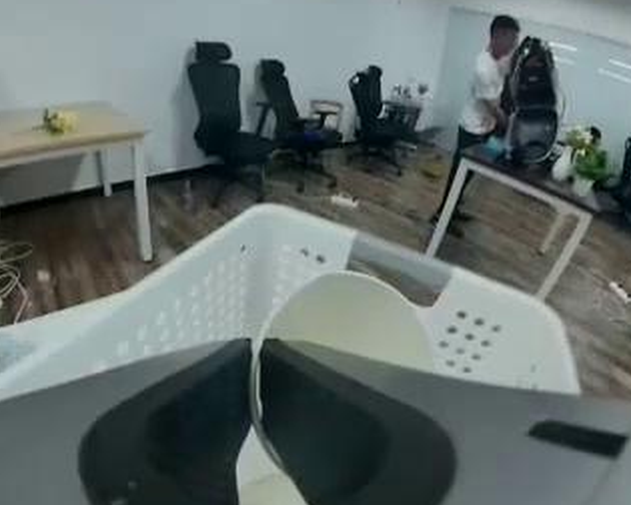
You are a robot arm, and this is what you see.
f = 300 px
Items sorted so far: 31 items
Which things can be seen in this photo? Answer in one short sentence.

There is a white basket, a gripper, office chairs, two tables, flowers, a plant, a backpack and a person.

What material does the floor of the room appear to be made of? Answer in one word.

Wood

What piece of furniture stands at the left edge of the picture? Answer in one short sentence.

It is a table with a light wooden top and white legs.

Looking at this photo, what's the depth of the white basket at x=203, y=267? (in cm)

21 cm

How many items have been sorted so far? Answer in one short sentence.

So far, 31 items have been sorted.

